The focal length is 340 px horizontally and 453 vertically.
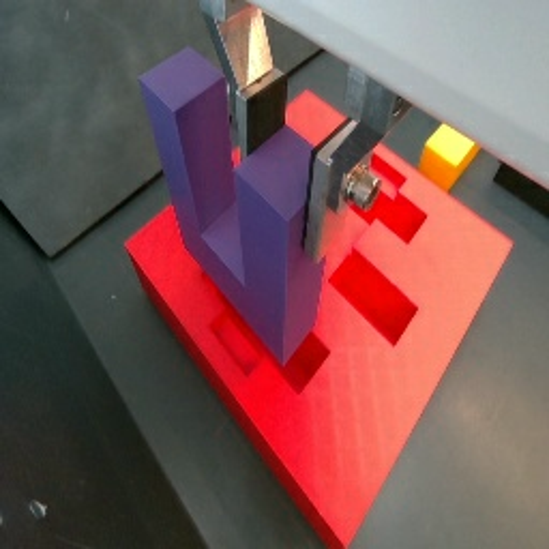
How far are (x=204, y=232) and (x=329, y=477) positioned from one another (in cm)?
13.4

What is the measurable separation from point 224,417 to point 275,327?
0.12 metres

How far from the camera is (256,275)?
0.17 meters

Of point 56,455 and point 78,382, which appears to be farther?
point 78,382

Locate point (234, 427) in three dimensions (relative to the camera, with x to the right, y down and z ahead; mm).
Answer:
(-26, 89, 264)

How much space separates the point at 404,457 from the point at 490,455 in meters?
0.07

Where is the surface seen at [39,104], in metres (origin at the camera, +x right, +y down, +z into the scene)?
(-0.219, -0.124, 0.318)

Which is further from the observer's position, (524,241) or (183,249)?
(524,241)

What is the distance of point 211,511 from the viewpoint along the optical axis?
23.8 centimetres

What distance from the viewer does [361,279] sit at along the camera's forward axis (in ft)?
0.94

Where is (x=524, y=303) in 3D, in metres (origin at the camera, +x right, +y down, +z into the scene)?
(0.242, 0.019, 0.313)

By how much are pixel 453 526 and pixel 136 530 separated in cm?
21.2

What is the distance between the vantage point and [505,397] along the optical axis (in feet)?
0.90

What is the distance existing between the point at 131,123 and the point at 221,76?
0.24 meters

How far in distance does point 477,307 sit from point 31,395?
0.973 feet

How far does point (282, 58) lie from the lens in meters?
0.46

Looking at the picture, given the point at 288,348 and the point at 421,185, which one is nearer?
the point at 288,348

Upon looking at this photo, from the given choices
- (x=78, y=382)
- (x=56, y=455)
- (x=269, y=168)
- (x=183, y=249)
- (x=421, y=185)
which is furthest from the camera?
(x=421, y=185)

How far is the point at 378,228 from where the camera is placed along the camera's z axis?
28.3 cm

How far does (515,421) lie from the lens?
266 mm

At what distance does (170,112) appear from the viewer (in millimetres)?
155

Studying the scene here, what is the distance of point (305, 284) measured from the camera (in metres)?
0.17

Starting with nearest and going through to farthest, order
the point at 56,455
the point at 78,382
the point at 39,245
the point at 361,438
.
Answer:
the point at 56,455 → the point at 361,438 → the point at 78,382 → the point at 39,245
